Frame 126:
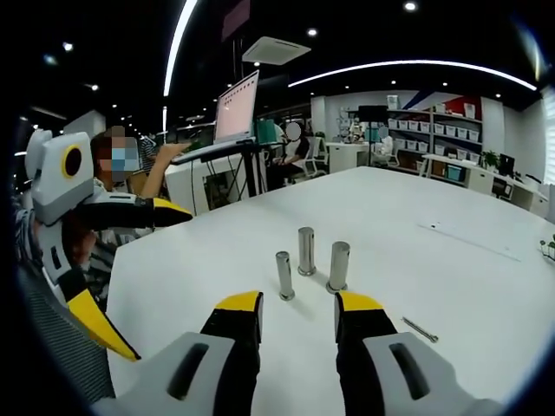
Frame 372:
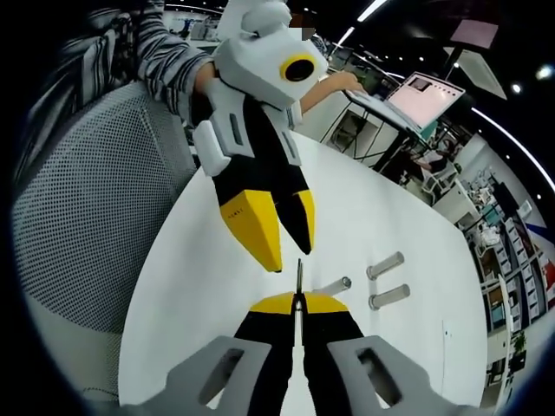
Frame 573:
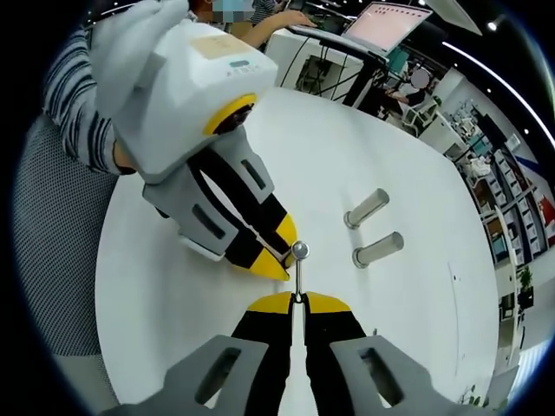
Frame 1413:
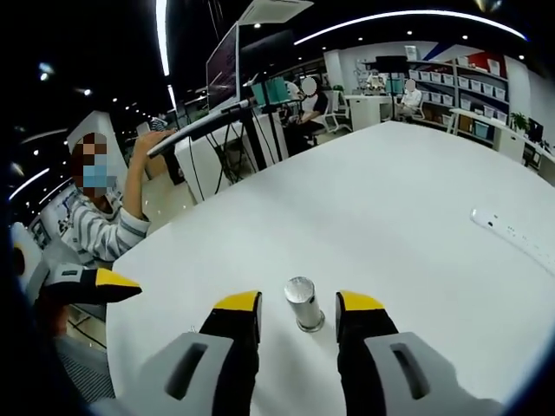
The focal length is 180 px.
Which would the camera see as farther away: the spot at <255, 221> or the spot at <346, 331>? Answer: The spot at <255, 221> is the more distant one.
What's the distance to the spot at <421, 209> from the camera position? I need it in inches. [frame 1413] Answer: 8.7 inches or so.
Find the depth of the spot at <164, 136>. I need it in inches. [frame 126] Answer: It's about 145.5 inches away.
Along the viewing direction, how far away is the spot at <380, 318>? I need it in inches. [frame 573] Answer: Looks like 7.0 inches.
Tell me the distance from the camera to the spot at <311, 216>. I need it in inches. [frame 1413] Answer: Roughly 10.4 inches from the viewpoint.
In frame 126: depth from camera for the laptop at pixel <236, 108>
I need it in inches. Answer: Somewhere near 22.2 inches.
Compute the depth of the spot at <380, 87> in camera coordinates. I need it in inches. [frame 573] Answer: About 61.0 inches.
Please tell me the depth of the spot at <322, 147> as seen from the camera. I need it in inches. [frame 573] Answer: Around 11.4 inches.
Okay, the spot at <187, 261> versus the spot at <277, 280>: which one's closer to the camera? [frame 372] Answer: The spot at <187, 261>, by the look of it.
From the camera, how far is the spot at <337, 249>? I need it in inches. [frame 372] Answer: 10.8 inches, roughly.
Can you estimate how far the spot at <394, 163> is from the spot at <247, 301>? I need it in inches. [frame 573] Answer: 15.4 inches
